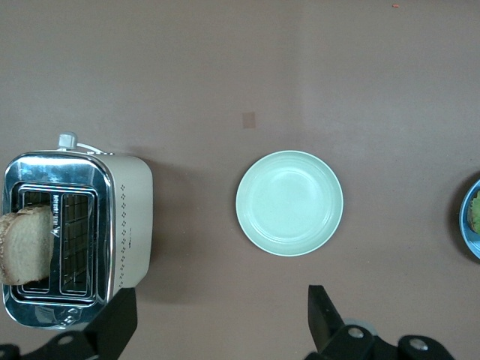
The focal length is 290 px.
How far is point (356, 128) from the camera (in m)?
0.552
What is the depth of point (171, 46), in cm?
54.6
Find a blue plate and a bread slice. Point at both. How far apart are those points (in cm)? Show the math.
Blue plate: pixel (289, 194), depth ≈ 55.4 cm
Bread slice: pixel (25, 235), depth ≈ 37.0 cm
Gap in the image plane ≈ 37.0 cm
Depth gap = 55.4 − 37.0 = 18.4 cm
Total distance = √(gap in the image plane² + depth gap²) = √(37.0² + 18.4²) = 41.3 cm
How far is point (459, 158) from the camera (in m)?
0.554
